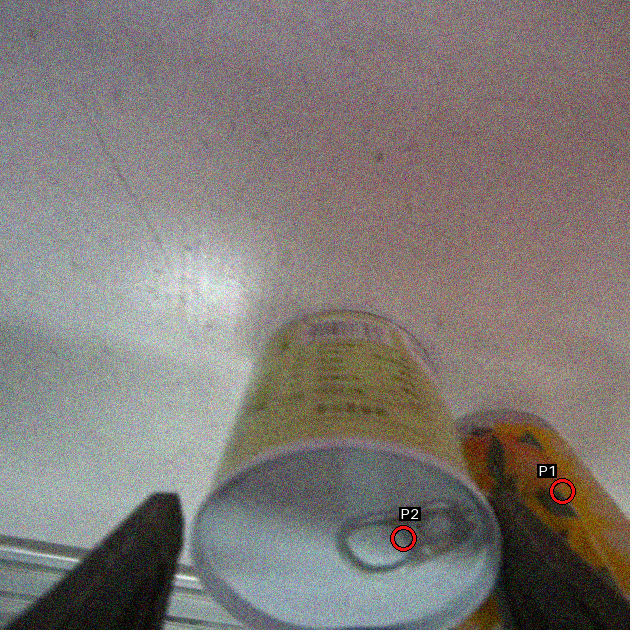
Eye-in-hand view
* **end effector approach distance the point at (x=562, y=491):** 15 mm
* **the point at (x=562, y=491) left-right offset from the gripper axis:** 70 mm to the right
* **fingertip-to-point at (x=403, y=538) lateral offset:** 14 mm to the right
